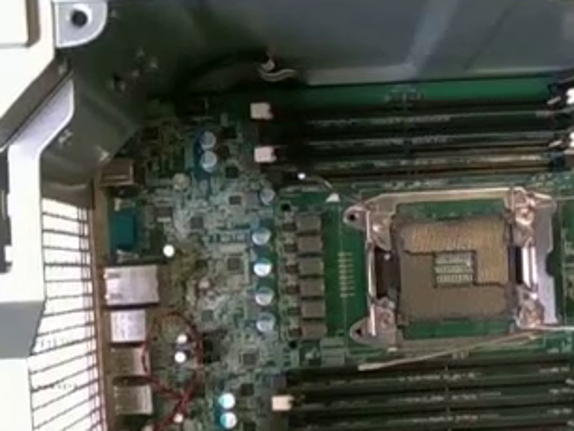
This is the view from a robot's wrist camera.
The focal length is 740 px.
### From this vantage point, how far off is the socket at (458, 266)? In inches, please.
13.9 inches.

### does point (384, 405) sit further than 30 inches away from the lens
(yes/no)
No.

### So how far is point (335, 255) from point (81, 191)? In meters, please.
0.120 meters.

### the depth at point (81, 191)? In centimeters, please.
32.1 centimeters.

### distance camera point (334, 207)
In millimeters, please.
359 millimeters.

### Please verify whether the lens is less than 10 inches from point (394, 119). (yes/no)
No.

